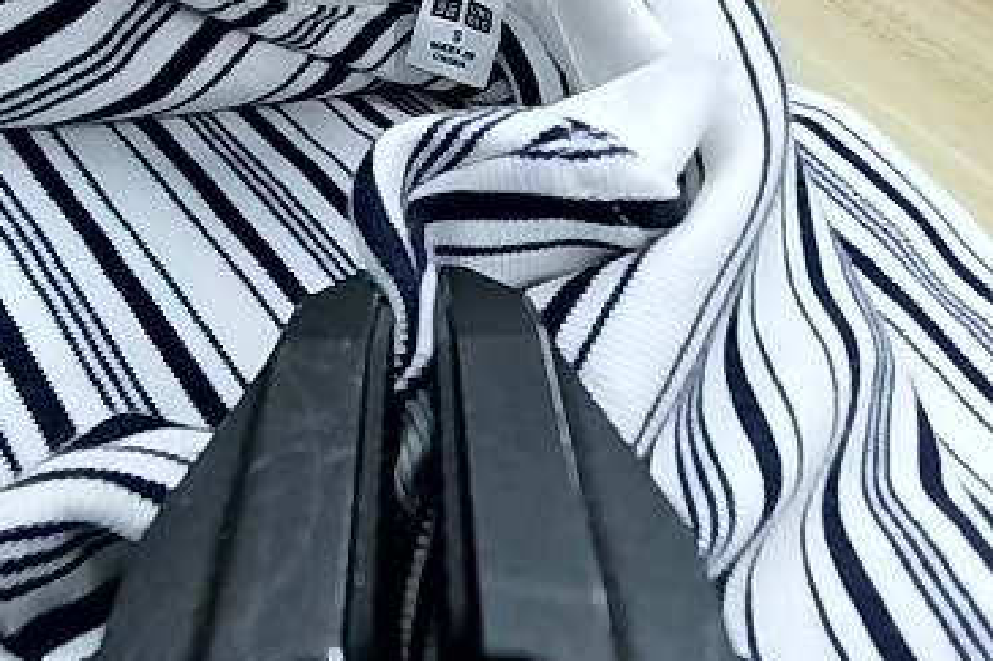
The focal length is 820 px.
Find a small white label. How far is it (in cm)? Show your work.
Location: (461, 25)
Edges: (416, 18), (500, 42)
Span in the image = √((500 - 416)² + (42 - 18)²) = 87 px
Real span ≈ 1.5 cm
Distance from the camera = focal length × real span / span in the image = 820 × 1.5 / 87 = 14.1 cm
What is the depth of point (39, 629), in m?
0.075
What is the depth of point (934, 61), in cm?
21.4
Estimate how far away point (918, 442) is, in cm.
11.7
